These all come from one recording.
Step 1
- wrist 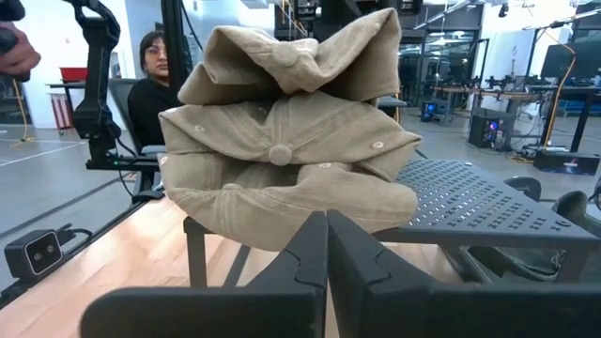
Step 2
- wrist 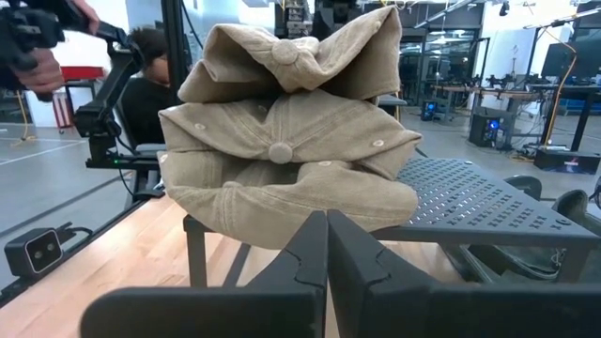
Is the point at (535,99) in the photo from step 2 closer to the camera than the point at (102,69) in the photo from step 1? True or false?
false

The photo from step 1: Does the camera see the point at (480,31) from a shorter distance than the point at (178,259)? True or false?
false

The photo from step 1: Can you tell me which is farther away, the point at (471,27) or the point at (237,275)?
the point at (471,27)

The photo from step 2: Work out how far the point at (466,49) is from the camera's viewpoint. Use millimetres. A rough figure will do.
4679 mm

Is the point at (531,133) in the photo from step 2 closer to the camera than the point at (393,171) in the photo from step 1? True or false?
false

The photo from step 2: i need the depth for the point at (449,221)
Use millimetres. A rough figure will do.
242 mm

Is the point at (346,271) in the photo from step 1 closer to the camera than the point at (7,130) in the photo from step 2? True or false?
true

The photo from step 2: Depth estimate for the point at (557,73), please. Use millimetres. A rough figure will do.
3474 mm

